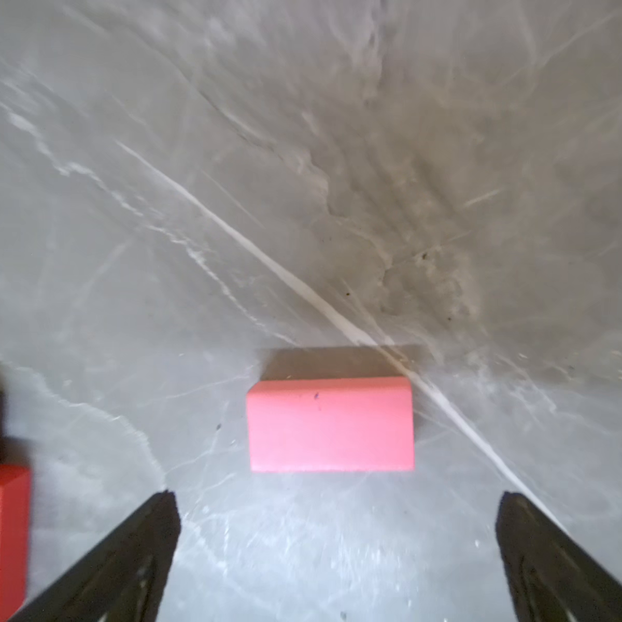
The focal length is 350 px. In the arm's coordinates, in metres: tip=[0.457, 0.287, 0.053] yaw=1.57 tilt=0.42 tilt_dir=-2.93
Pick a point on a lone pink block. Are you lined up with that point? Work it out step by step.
Lone pink block: at (330, 425)
Where the gripper would land: (339, 461)
Gap right in the image ≈ -0.003 m
Gap up in the image ≈ 0.011 m
Image right, in the arm's axes = (cos(yaw), sin(yaw)) = (cos(1.57), sin(1.57)) = (0.001, 1.000)
Image up, in the arm's axes = (-sin(yaw), cos(yaw)) = (-1.000, 0.001)
Move = gap right · image right + gap up · image up = -0.003 · (0.001, 1.000) + 0.011 · (-1.000, 0.001) = (-0.011, -0.003) m
New position = tip + move = (0.457, 0.287) + (-0.011, -0.003) = (0.446, 0.284) m
Length of the move = √((-0.011)² + (-0.003)²) = 0.011 m
Lined up (within 0.02 m)? 0.011 < 0.02, so yes
